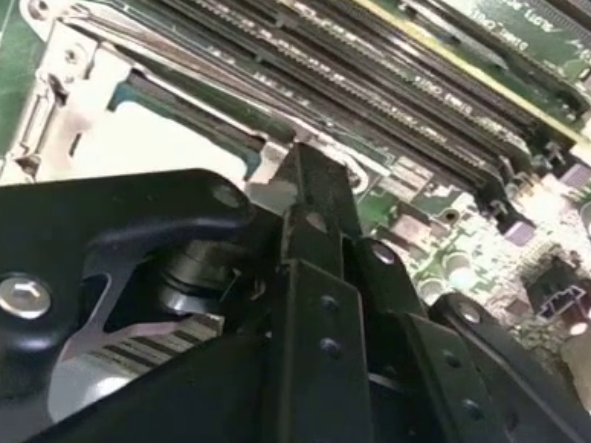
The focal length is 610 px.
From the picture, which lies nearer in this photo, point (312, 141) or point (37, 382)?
point (37, 382)

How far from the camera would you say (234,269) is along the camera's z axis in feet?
0.37

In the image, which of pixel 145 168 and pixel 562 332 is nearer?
pixel 145 168

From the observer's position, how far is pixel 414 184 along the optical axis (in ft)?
0.58

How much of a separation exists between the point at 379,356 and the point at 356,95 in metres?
0.08

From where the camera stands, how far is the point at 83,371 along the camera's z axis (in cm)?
21.7

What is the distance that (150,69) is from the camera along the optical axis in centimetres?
15.6

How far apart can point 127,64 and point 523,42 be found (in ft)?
0.33

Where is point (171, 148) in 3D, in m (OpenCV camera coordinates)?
(-0.034, -0.020, 0.165)

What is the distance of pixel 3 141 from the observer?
0.17 meters

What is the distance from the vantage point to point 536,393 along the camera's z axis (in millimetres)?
103

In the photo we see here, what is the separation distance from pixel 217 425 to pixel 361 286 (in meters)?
0.05

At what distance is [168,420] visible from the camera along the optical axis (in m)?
0.07

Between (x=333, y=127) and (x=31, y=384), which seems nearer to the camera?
(x=31, y=384)

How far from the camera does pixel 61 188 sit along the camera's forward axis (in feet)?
0.29

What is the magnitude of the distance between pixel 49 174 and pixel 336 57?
3.49 inches

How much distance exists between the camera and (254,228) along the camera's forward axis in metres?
0.12

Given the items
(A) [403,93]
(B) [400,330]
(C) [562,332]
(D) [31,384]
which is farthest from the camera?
(C) [562,332]

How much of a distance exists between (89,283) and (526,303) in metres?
0.15

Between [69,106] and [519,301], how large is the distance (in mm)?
152

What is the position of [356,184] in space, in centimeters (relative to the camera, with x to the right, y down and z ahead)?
(1.8, -1.1, 17.7)

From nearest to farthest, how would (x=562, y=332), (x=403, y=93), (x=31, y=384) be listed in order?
(x=31, y=384) < (x=403, y=93) < (x=562, y=332)

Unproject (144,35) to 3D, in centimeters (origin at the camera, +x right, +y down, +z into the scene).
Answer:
(-3.9, -4.8, 15.3)
